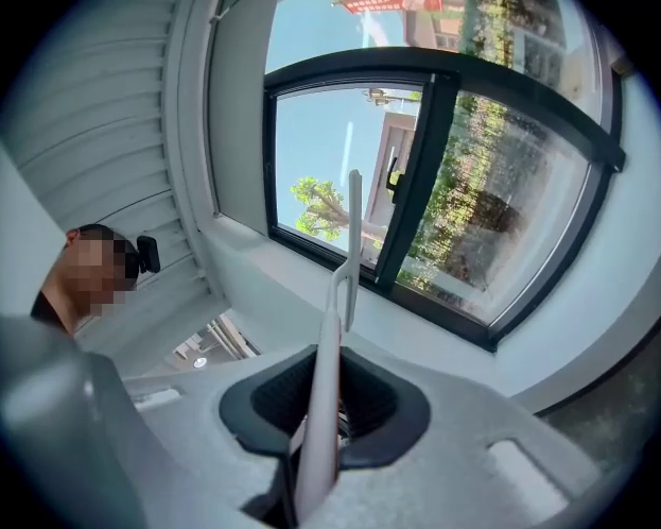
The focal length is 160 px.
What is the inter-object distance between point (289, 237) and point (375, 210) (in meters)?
0.522

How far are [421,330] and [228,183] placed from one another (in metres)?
1.436

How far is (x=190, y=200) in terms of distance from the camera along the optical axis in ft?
3.413

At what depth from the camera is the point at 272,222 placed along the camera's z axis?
3.164ft

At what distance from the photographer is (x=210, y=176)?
3.369 ft

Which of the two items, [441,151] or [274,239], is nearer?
[441,151]

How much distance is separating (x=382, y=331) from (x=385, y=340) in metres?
0.036

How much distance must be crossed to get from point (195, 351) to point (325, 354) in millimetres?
6667

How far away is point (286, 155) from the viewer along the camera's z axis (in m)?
0.730

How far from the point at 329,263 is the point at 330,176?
418 millimetres

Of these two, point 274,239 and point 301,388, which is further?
point 274,239

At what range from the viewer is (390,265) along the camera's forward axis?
2.166ft

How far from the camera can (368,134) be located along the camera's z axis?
1.639 feet

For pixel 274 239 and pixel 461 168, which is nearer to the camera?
pixel 461 168

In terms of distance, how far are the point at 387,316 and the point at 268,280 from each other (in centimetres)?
57.0

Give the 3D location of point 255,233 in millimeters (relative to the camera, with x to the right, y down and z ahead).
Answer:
(-512, -214, 1025)

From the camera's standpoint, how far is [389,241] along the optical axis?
2.020ft

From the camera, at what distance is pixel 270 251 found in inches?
34.81

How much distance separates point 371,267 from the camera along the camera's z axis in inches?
29.31

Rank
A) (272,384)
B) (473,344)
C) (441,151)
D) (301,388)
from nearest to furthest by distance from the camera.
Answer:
(272,384) → (301,388) → (441,151) → (473,344)

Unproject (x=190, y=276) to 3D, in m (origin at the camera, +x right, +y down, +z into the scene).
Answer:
(-1.550, 0.128, 1.443)

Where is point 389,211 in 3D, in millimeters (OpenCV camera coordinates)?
(235, -209, 599)

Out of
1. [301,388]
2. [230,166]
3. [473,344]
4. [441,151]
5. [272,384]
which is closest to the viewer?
[272,384]
